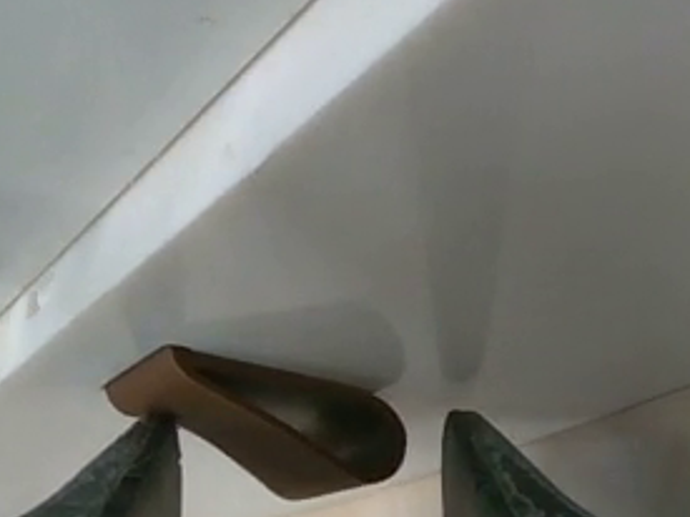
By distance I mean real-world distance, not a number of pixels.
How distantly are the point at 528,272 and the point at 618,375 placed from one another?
32mm

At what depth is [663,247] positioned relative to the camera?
0.342 feet

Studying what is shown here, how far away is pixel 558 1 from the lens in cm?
7.4

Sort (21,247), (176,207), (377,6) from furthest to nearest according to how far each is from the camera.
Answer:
(21,247) → (176,207) → (377,6)

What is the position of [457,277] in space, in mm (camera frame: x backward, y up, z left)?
(-111, -2, -11)

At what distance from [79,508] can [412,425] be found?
0.205 feet

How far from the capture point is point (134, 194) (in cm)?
11.0

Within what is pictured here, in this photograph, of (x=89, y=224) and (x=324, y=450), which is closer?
(x=89, y=224)

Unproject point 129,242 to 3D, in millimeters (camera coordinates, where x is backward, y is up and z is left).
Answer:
(-111, 2, 22)

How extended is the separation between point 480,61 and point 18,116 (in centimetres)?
4.4

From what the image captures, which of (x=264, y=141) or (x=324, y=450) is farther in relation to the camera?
(x=324, y=450)

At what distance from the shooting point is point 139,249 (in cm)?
11.0

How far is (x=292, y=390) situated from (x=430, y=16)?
71 millimetres

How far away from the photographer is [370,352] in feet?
0.43

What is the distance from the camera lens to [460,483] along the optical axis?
12.3 cm

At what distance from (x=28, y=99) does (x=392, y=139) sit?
0.03m

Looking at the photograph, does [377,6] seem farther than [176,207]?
No

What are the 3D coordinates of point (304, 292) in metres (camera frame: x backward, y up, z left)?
(-0.116, -0.004, 0.004)

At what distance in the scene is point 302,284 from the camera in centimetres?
11.4

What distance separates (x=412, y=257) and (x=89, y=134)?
3.3 cm

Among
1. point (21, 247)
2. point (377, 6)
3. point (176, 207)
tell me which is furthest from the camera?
point (21, 247)

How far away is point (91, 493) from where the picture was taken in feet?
0.35

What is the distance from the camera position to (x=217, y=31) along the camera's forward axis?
0.09m
